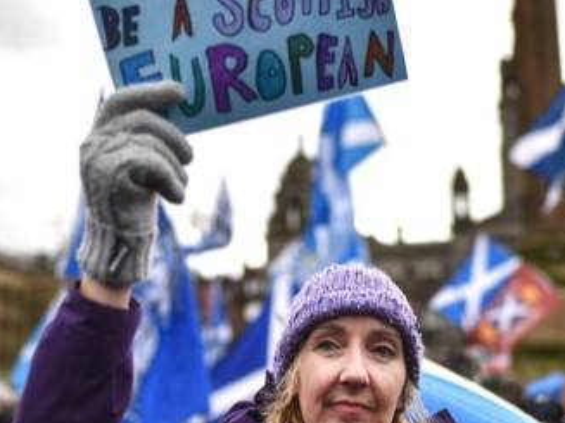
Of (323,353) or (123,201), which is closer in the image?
(123,201)

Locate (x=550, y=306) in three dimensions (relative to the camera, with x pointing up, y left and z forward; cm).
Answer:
(-120, -338, 1315)

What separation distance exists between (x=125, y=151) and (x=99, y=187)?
7cm

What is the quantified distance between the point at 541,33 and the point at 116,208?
2317 cm

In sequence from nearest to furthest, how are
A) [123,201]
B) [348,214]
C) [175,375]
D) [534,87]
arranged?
[123,201], [175,375], [348,214], [534,87]

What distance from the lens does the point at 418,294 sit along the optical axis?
240 ft

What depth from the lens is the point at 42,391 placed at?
1557mm

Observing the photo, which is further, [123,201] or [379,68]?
[379,68]

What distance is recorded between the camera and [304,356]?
217 centimetres

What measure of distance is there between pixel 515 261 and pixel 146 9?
42.1 ft

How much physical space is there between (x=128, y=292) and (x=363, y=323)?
0.72m

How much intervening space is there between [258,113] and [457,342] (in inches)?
2287

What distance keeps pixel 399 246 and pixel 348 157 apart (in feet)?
217

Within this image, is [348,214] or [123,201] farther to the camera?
[348,214]

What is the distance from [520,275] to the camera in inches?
539

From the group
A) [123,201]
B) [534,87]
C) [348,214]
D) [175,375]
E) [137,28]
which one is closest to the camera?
[123,201]

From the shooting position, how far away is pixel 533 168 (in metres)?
11.8

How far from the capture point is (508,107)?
66.7m

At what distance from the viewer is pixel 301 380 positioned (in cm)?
213

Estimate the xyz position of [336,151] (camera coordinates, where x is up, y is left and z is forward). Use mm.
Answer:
(643, -570, 11073)

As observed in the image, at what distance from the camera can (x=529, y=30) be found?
23.6m

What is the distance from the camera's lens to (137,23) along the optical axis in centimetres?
206

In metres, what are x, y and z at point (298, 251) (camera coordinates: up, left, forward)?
(-0.44, -0.17, 11.65)
